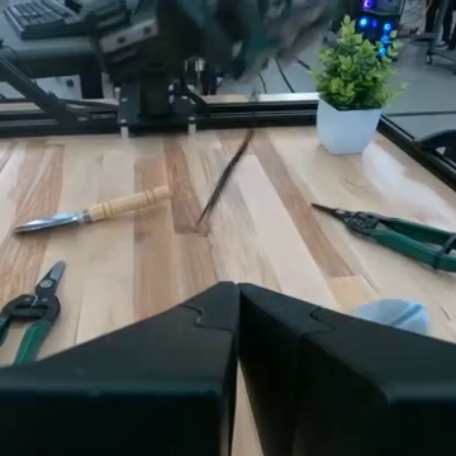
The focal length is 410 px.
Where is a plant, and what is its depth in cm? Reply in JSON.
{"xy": [354, 88], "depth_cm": 53.4}
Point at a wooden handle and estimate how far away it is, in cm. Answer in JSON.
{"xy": [114, 208], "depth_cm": 45.2}
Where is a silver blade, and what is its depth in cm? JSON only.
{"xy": [72, 217], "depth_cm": 43.9}
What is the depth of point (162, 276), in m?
0.38
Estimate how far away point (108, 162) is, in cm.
57.5
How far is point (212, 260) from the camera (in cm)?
40.0
